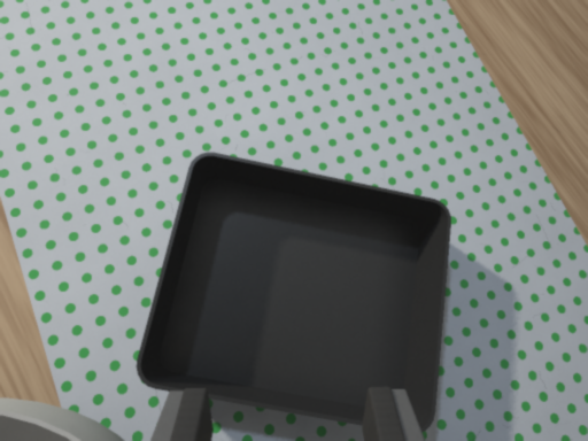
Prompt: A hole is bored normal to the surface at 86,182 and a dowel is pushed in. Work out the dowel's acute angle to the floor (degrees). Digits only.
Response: 90

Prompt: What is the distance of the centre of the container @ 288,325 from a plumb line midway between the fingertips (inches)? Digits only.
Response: 1.6

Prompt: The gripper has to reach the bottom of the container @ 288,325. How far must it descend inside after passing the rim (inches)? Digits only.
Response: 1.4

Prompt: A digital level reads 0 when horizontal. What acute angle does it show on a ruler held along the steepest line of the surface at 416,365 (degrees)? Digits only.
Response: 90

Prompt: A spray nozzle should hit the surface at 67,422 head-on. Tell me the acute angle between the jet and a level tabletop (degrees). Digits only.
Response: 3

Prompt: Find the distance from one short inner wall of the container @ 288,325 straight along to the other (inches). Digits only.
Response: 5.4

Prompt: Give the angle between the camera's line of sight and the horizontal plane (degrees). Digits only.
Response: 75

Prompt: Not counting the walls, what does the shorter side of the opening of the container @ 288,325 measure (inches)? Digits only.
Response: 4.5

